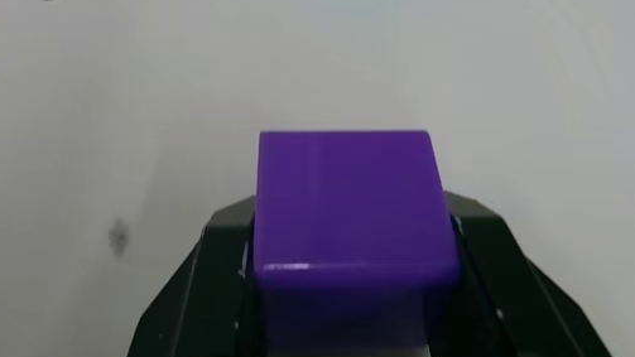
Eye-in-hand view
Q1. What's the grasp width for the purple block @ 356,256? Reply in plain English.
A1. About 0.028 m across.

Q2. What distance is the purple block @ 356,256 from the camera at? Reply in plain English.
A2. The depth is 0.067 m.

